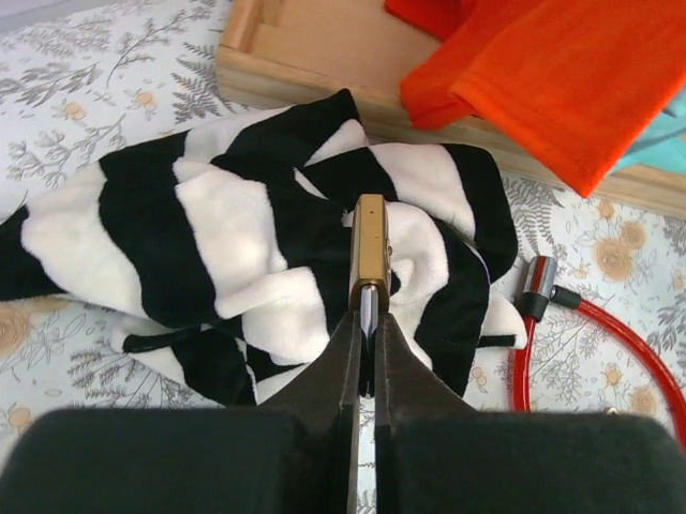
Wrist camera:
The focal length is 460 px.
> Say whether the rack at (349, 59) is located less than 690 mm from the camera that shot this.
yes
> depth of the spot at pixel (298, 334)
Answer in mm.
284
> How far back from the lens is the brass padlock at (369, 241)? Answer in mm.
136
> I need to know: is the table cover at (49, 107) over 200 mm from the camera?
yes
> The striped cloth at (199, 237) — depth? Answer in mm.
295
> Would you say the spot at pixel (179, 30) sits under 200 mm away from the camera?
no
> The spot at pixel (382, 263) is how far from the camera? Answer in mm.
131
